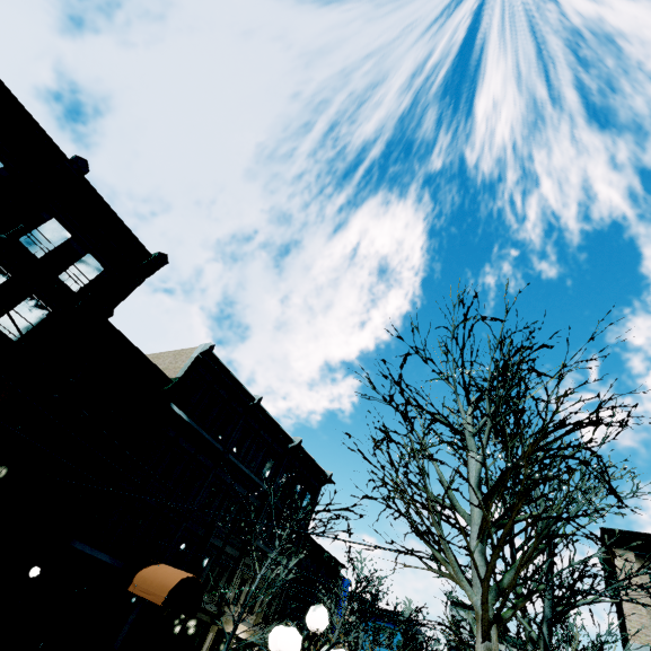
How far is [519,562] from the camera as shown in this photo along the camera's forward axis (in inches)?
169

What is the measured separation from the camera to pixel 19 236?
1455cm

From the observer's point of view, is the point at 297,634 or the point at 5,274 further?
the point at 5,274

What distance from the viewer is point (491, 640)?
14.0ft

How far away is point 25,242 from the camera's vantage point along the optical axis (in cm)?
1478

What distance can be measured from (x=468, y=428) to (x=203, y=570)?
64.1ft

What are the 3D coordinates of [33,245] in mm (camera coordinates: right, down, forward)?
(-11860, -3188, 14982)

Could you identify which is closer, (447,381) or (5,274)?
(447,381)

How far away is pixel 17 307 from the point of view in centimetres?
1425

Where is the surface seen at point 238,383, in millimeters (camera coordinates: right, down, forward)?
(-5422, 3701, 22617)

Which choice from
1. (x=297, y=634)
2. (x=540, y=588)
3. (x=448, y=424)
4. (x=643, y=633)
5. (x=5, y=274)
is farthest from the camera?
(x=643, y=633)

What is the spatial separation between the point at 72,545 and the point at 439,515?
53.9 feet

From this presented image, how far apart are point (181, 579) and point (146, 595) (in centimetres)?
145

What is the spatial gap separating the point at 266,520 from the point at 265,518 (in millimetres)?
225

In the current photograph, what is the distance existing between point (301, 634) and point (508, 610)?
3082 mm

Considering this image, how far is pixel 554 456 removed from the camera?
15.9 ft

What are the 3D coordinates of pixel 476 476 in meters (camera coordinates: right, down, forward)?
(2.48, 2.50, 5.80)

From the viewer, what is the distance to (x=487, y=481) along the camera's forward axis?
5147 mm

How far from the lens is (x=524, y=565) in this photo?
4.29 meters

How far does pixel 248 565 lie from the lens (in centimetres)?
2158

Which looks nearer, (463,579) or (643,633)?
(463,579)

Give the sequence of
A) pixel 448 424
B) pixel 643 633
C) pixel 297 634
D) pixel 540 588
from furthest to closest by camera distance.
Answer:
1. pixel 643 633
2. pixel 448 424
3. pixel 540 588
4. pixel 297 634

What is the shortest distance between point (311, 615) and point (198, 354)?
18723mm
